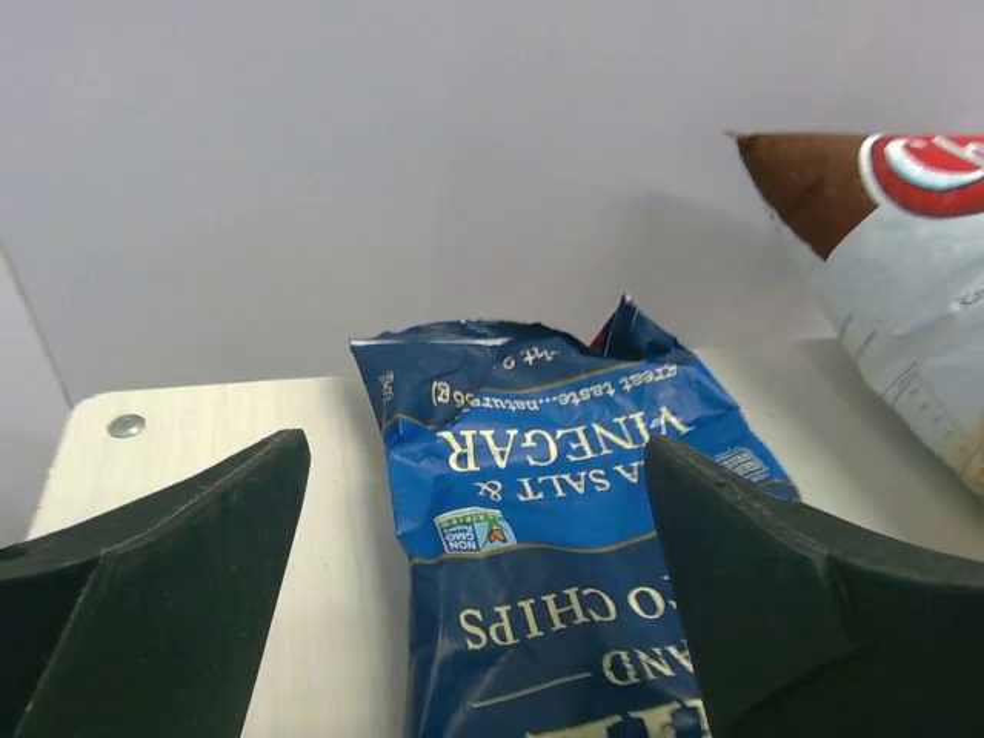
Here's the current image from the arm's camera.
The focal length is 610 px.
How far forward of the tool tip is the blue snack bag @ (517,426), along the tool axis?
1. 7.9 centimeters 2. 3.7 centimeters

2.

